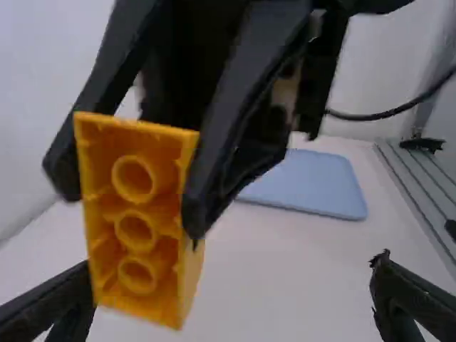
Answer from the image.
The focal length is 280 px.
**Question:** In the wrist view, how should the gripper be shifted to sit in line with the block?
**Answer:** left: 1.2 inches; up: 0.8 inches

